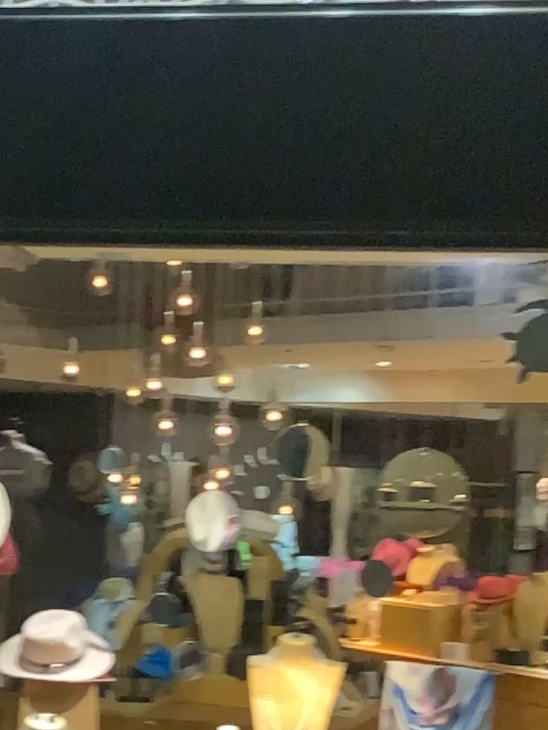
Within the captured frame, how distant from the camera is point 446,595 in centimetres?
313

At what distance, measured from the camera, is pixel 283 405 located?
3185 millimetres

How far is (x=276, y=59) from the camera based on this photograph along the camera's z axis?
10.4 ft

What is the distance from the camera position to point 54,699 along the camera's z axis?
389cm

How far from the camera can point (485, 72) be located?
10.2 ft

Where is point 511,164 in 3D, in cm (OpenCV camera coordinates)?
(51, -43, 312)

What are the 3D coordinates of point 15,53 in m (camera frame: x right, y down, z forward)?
(-0.59, -0.71, 3.22)

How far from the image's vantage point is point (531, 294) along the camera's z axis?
318 cm

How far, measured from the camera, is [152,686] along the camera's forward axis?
12.6ft

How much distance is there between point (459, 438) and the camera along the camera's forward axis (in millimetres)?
3158

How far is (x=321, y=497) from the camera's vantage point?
3168 millimetres

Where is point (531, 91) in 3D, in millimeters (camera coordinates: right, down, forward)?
(546, -578, 3118)
